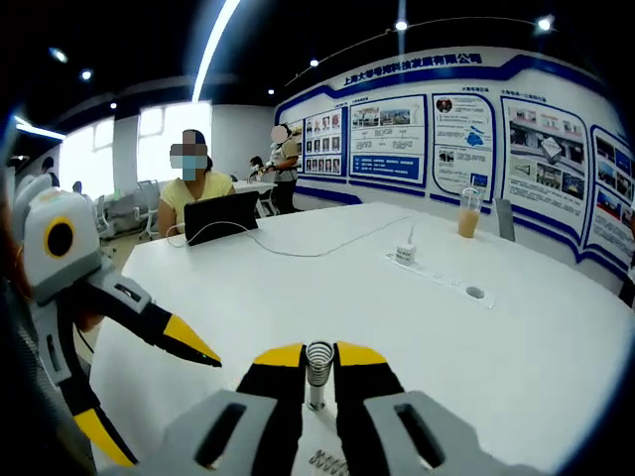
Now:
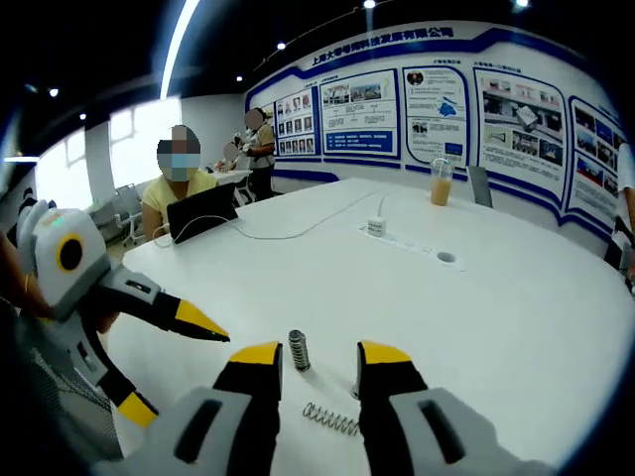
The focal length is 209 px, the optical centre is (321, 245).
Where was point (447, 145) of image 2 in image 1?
[473, 175]
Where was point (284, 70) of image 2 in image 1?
[315, 88]
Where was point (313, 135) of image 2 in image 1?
[339, 155]
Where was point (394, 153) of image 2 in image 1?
[419, 180]
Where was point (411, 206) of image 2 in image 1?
[438, 236]
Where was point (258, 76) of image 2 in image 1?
[290, 92]
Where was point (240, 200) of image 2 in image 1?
[261, 212]
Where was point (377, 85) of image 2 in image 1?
[406, 110]
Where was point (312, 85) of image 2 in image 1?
[342, 105]
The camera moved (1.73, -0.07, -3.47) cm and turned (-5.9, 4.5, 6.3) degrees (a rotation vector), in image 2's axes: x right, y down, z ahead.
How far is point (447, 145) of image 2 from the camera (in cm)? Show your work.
Match in image 1: (473, 175)
Lens distortion: too large to triangulate
Depth ≈ 156.4 cm
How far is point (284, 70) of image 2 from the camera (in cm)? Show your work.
Match in image 1: (315, 88)
Lens distortion: too large to triangulate
Depth ≈ 259.4 cm
